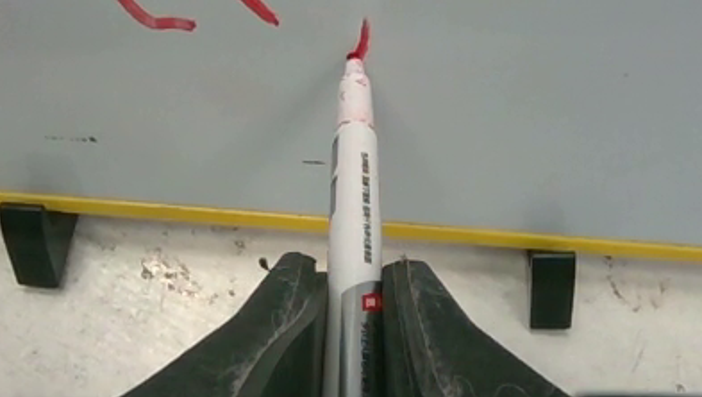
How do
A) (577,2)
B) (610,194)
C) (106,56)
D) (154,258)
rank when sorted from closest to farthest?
(577,2)
(106,56)
(610,194)
(154,258)

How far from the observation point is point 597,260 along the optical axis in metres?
0.261

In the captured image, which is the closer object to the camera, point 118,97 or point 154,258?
point 118,97

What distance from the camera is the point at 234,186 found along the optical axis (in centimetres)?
23.5

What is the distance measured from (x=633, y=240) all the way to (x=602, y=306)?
2.8 centimetres

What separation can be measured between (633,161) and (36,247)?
0.180 meters

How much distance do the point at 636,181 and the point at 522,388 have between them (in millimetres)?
156

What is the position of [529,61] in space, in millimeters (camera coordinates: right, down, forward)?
(46, -35, 196)

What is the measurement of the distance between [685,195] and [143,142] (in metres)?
0.158

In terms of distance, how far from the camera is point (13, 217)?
23.6 cm

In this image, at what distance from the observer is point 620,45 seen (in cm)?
19.0

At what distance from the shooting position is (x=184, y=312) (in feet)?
0.817

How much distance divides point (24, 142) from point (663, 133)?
182 mm

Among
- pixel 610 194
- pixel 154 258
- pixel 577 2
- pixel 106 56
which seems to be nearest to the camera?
pixel 577 2

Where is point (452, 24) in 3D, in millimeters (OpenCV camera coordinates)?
(25, -43, 190)

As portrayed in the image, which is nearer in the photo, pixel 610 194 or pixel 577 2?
pixel 577 2

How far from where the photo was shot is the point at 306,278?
12.6 cm

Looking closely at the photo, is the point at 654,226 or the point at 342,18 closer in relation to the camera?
the point at 342,18

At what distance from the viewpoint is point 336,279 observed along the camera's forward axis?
0.141m

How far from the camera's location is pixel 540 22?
7.39 inches

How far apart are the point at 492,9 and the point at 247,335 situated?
118 millimetres

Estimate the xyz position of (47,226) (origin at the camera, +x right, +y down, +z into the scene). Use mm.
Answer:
(-93, 8, 240)

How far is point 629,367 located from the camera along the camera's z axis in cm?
24.5
